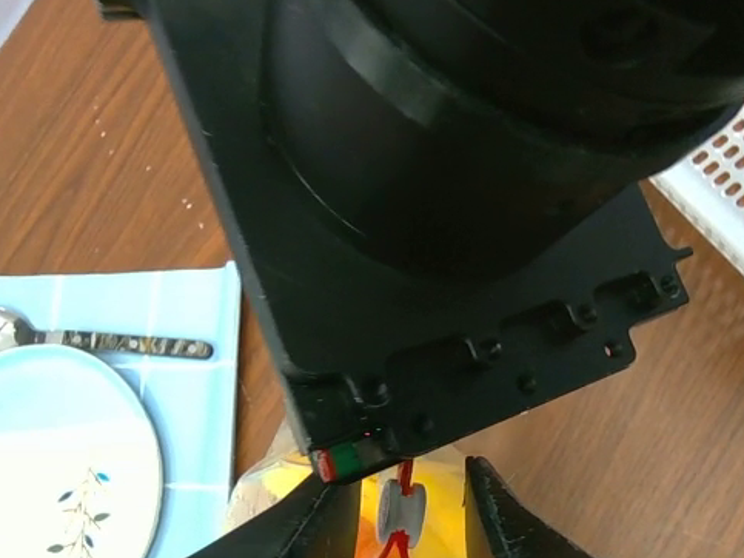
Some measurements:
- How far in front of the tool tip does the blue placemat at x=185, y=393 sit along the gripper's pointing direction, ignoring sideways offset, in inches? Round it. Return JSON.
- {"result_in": 7}
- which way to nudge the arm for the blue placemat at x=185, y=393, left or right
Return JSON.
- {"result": "left"}
